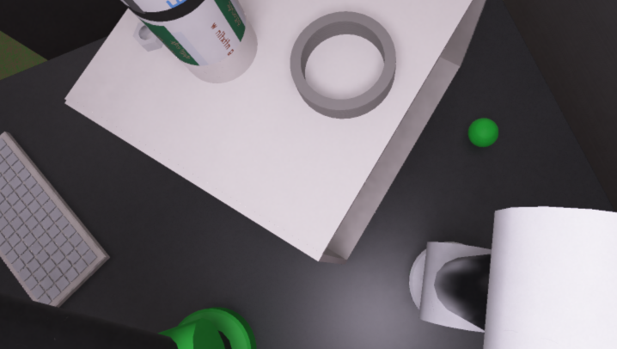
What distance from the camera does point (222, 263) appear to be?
2.297 feet

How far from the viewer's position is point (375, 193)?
67.6cm

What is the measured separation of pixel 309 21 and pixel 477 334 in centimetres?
47.6

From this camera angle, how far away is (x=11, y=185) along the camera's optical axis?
76.8 cm

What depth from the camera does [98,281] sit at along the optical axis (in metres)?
0.727

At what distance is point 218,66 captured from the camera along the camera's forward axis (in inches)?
16.24

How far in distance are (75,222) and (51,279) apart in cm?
9.4

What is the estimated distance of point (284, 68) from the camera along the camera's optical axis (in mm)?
437

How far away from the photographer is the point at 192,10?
1.092 ft

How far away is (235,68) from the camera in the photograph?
0.428m

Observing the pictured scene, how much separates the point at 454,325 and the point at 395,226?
0.632ft

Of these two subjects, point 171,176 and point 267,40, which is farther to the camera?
point 171,176

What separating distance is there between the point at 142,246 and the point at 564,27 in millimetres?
984

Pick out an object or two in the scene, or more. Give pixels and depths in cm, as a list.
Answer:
- nut (142,38): 46.1 cm
- ball (483,132): 63.5 cm
- keyboard (29,223): 74.8 cm

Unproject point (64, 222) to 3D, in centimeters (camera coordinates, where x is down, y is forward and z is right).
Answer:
(7.6, 73.8, -39.0)

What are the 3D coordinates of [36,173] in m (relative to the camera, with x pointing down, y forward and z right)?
(-0.002, 0.769, -0.452)
